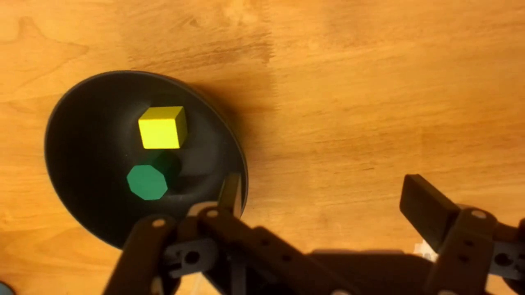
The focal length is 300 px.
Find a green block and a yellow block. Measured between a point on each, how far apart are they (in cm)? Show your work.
Green block: at (147, 183), depth ≈ 28.1 cm
Yellow block: at (160, 133), depth ≈ 26.9 cm
Gap in the image plane ≈ 4.9 cm
Depth gap = 28.1 − 26.9 = 1.2 cm
Total distance = √(gap in the image plane² + depth gap²) = √(4.9² + 1.2²) = 5.0 cm
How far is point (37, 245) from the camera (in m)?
0.380
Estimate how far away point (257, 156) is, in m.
0.307
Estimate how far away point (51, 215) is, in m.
0.360
